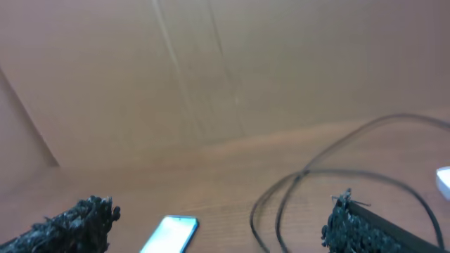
**Question:** how far is the small white connector off the gripper centerline, left or right?
**Answer:** right: 0.291 m

**Question:** Report the phone's offset above or below the gripper's aim line in the gripper's frame.
**Answer:** down: 0.246 m

**Question:** In the left-right direction, how far is the phone from the fingers?
**Answer:** left: 0.086 m

**Question:** How far past the fingertips, in the pointing direction, is the phone?
**Answer:** approx. 0.182 m

